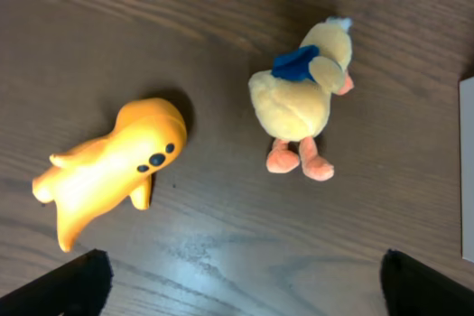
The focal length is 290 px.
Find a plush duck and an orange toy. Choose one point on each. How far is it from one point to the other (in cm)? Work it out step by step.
Plush duck: at (292, 88), depth ≈ 24.3 cm
Orange toy: at (102, 171), depth ≈ 23.9 cm
Gap in the image plane ≈ 17.0 cm
Depth gap = 24.3 − 23.9 = 0.4 cm
Total distance = √(gap in the image plane² + depth gap²) = √(17.0² + 0.4²) = 17.0 cm
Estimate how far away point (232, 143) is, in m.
0.30
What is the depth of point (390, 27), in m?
0.30
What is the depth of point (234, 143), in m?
0.30
